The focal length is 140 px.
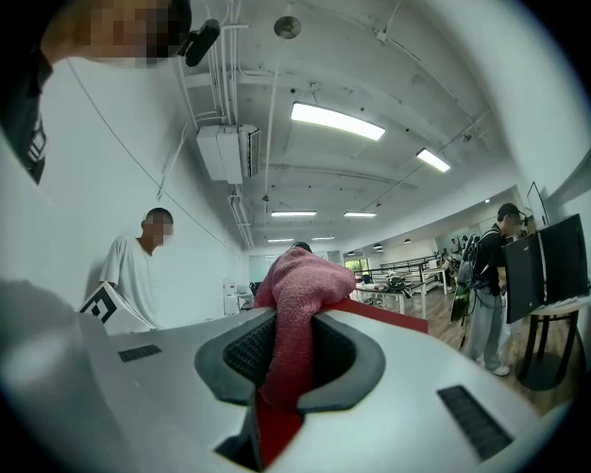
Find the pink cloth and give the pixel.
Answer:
[301,284]

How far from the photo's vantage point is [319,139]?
218.3 centimetres

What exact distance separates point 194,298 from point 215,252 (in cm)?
121.7

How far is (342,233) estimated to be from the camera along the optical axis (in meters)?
5.915

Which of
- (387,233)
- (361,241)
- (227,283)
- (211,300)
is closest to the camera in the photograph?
(211,300)

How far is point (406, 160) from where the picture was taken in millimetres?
2502

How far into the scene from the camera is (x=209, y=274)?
7.719ft

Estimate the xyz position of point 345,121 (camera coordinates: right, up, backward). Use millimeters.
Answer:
(560, 1299, -1302)

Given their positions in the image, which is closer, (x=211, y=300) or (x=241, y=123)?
(x=241, y=123)

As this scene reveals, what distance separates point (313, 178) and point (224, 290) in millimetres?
3545

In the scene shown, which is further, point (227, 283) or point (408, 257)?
point (408, 257)

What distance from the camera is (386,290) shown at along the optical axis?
2169 mm

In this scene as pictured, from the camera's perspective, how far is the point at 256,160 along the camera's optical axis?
1.977 m

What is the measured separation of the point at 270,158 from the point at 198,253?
2153mm

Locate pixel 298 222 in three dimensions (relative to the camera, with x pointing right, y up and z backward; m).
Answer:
(0.136, 0.591, -5.899)

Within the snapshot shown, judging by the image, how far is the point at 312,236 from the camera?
592.8 cm

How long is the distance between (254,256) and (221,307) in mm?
2911

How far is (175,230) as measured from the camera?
4.453ft
